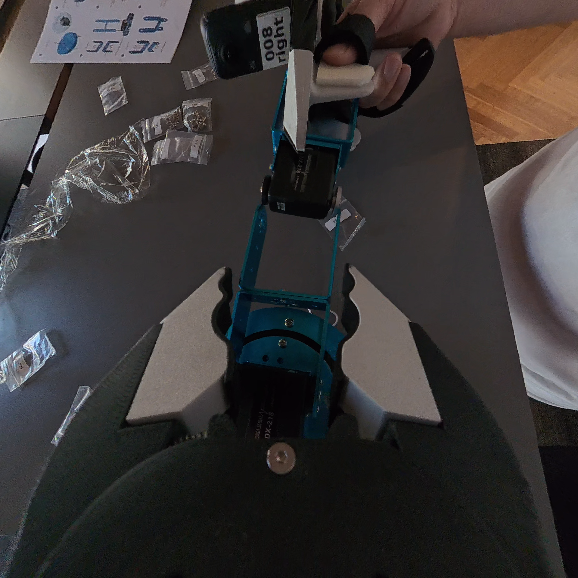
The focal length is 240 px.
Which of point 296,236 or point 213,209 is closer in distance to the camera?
point 296,236

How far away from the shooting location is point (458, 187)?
254 millimetres

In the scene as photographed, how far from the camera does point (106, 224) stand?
0.307 m

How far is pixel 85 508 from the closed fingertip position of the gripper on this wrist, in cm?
12.6

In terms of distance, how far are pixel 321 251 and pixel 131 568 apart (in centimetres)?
24.2

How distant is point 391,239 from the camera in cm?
25.0

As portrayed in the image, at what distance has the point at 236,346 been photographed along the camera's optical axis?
0.150 m

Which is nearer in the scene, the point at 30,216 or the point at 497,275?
the point at 497,275

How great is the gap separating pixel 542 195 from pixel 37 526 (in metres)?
0.344

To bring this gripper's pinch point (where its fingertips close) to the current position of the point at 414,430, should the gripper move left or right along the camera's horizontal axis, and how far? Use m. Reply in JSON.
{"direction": "right", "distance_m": 0.031}

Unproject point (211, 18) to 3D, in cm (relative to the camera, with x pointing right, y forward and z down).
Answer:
(-6.5, 20.3, -22.7)

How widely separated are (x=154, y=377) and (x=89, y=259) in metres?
0.309

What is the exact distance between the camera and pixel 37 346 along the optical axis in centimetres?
27.0

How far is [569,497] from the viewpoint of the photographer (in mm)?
620

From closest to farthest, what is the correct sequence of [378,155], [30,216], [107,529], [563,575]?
[107,529] < [563,575] < [378,155] < [30,216]

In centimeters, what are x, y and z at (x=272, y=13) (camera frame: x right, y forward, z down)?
(-1.4, 20.6, -23.5)

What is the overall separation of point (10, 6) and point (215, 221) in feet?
15.736

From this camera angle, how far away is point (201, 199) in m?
0.297

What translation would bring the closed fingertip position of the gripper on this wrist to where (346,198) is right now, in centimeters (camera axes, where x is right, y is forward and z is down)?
(6.4, 11.6, -8.6)

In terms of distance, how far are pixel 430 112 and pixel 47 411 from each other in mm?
534

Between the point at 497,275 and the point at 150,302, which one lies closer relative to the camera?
the point at 497,275

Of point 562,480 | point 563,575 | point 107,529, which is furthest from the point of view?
point 562,480

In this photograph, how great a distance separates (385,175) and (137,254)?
0.301m

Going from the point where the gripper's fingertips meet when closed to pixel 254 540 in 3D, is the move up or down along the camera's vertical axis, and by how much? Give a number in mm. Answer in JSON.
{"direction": "down", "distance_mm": 56}

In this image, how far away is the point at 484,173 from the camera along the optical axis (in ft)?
4.329

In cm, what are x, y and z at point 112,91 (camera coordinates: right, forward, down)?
(-27.0, 37.2, -30.3)

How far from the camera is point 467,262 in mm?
233
